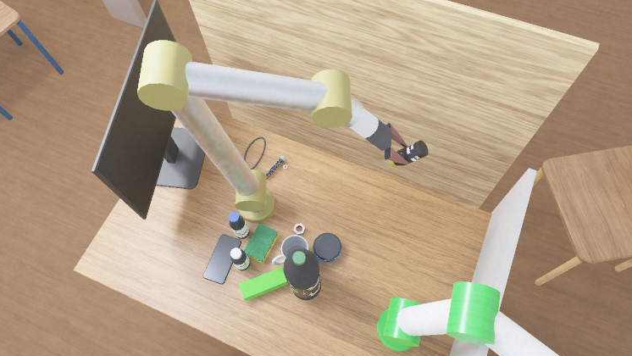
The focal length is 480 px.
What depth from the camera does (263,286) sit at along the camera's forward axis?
4.528ft

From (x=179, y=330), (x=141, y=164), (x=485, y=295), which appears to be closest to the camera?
(x=485, y=295)

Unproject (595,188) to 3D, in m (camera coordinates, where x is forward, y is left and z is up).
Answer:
(1.883, -1.106, -0.042)

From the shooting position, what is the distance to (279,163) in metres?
1.569

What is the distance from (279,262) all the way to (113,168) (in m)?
0.536

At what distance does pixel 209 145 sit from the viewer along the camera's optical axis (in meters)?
1.082

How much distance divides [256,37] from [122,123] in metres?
0.568

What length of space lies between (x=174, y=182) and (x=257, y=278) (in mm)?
436

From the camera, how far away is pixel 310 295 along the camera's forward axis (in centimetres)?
134.1

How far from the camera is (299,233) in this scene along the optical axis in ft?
4.801

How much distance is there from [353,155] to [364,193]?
504mm

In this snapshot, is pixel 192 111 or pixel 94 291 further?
pixel 94 291

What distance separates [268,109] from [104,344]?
1288 millimetres

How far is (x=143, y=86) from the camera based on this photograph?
2.790 ft

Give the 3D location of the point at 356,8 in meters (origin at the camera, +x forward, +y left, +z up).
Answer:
(1.259, -0.106, 0.448)

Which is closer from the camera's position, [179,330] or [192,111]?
[192,111]

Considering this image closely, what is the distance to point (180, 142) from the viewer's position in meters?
1.621

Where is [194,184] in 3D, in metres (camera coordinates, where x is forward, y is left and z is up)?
(1.554, 0.396, -0.020)

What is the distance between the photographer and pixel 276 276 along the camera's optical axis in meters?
1.391

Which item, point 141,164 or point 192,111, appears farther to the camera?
point 141,164

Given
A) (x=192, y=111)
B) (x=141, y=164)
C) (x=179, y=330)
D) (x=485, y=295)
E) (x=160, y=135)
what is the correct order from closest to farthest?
(x=485, y=295), (x=192, y=111), (x=141, y=164), (x=160, y=135), (x=179, y=330)

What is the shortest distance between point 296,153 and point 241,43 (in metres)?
0.425

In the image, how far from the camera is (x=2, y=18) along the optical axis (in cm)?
238.0
